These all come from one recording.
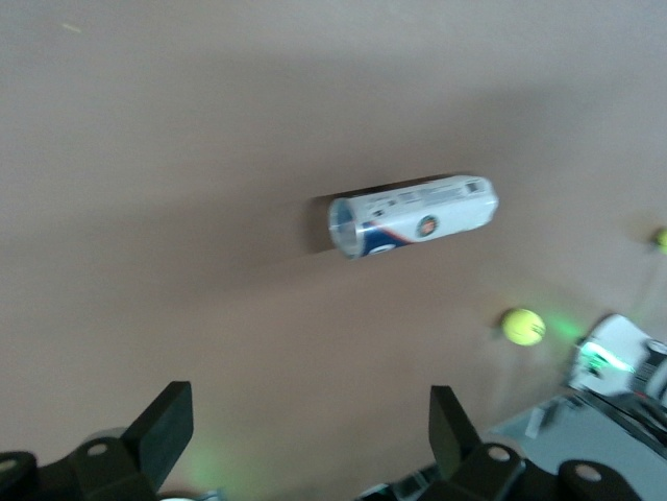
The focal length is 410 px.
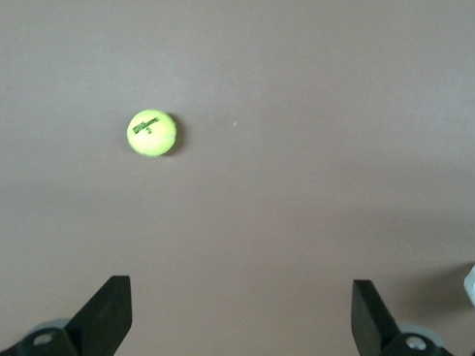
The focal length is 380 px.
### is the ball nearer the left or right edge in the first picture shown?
Right.

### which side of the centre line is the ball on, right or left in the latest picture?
Left.

